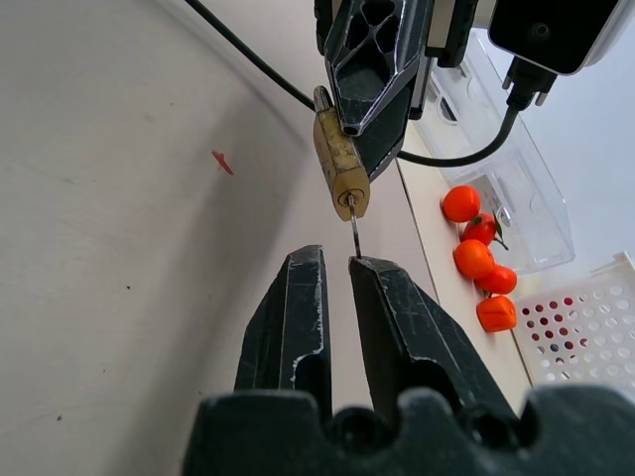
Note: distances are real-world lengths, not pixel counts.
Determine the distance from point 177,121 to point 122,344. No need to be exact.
Around 0.10 metres
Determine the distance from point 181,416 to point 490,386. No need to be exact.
Around 0.11 metres
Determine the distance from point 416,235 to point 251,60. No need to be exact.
Around 0.20 metres
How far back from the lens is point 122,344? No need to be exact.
Around 0.12 metres
